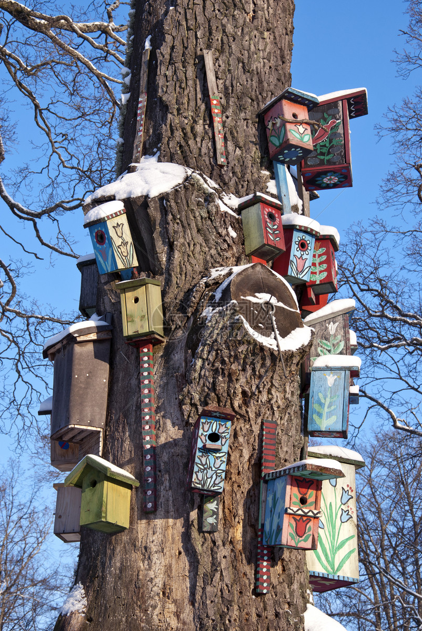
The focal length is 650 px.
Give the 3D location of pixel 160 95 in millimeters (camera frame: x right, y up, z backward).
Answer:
(-263, 1139, -3366)

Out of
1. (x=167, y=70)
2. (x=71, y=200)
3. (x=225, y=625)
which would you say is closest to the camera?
(x=225, y=625)

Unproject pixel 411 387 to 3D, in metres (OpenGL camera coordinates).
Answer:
(2.63, -0.95, -8.51)

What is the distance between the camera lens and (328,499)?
10.8 ft

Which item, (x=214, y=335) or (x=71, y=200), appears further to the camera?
(x=71, y=200)

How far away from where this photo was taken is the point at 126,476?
8.50 feet

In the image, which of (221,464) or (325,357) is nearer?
(221,464)

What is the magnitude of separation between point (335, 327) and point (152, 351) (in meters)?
1.25

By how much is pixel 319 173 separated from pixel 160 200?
1.27 metres

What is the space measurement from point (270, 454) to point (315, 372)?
80 cm

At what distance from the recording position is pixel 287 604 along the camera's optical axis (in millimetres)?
2525

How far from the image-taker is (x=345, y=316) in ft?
12.0

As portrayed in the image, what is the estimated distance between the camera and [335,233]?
145 inches

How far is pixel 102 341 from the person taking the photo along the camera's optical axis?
123 inches

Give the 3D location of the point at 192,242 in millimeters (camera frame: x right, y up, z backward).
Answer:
(-86, 336, -2997)

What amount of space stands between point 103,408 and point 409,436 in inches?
251

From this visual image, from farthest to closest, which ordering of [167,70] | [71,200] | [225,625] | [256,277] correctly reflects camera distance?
[71,200] → [167,70] → [256,277] → [225,625]

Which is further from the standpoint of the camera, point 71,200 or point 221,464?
point 71,200

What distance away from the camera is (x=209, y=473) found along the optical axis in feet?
8.14

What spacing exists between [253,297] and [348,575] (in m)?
1.49

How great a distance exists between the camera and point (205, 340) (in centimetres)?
268

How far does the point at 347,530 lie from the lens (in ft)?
10.8

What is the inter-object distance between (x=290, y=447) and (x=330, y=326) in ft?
3.34
